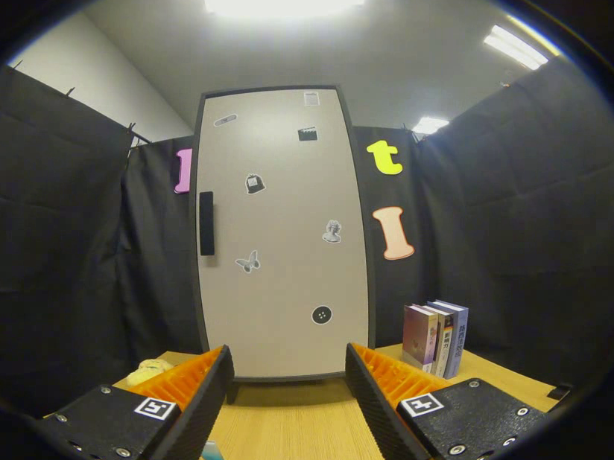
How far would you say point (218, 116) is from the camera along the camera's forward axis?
19.42 inches

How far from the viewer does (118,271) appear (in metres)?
1.007

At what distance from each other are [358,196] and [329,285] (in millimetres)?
212

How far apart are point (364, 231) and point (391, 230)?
2.497 feet

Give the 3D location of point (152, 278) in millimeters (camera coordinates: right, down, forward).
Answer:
(-796, 279, 1056)

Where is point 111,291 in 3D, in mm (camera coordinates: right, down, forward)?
(-1019, 351, 934)

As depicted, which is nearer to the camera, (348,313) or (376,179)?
(348,313)

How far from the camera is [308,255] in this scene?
1.521 ft

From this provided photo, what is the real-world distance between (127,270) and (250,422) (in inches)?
42.73

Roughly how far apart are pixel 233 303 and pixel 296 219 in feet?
0.733

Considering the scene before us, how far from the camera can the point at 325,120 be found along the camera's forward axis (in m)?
0.505

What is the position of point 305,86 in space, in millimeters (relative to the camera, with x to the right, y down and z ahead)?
(2, -416, 515)

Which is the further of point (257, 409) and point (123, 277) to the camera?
point (123, 277)

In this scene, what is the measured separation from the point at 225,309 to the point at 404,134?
4.510 ft

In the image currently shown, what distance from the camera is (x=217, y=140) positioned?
486mm

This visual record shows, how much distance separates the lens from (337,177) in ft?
1.601

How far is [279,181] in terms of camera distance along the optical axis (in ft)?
1.578

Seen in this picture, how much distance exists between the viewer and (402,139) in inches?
49.18

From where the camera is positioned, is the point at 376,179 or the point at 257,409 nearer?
the point at 257,409

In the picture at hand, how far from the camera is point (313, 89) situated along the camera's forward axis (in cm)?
51.6

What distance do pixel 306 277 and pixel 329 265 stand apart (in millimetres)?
52
